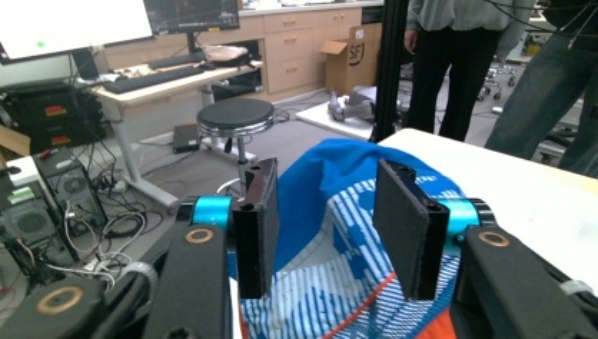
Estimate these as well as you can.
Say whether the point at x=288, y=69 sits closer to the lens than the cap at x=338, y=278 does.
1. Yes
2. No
2. No
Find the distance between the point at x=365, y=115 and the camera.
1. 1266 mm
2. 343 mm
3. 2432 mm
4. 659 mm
3. 2432 mm
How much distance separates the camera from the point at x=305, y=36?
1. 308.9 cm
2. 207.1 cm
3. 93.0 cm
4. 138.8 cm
1. 308.9 cm
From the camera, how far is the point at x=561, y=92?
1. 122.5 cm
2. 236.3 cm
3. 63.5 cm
1. 122.5 cm
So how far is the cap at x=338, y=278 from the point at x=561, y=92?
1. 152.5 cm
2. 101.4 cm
1. 152.5 cm
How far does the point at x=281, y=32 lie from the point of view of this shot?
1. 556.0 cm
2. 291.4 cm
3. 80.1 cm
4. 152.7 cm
2. 291.4 cm
